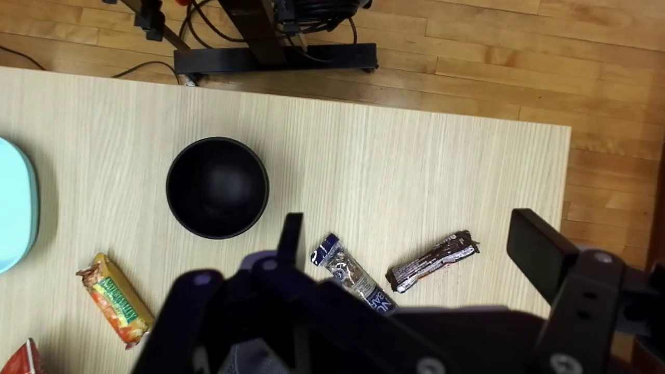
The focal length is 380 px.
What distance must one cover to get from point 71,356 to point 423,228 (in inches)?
20.15

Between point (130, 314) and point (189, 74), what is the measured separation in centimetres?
85.8

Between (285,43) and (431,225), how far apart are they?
2.549 feet

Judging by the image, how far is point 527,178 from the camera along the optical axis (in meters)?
0.521

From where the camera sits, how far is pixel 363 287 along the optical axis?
49.9 cm

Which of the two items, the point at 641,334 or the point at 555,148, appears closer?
the point at 641,334

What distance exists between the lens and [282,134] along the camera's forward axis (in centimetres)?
51.4

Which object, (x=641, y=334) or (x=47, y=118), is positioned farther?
(x=47, y=118)

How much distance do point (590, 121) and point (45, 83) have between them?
1.416 m

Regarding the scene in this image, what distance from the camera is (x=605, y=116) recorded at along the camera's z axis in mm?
1232

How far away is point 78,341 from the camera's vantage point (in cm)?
51.8

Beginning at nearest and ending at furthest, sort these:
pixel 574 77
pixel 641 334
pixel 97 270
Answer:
pixel 641 334
pixel 97 270
pixel 574 77

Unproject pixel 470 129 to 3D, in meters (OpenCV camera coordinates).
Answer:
(0.184, -0.072, 0.517)

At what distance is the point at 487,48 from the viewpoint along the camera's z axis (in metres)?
1.216

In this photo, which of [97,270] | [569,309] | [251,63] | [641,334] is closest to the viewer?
[569,309]

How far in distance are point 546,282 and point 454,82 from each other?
118.6cm

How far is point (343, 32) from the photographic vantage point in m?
1.220

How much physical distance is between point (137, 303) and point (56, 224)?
15.4cm

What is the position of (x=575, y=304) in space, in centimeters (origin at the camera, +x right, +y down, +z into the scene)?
(5.4, 2.8, 8.6)

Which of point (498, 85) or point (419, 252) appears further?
point (498, 85)

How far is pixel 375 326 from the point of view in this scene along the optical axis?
0.081 m

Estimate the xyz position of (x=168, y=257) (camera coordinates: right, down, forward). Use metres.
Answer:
(-0.229, 0.103, 0.516)

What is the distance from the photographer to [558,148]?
520 mm
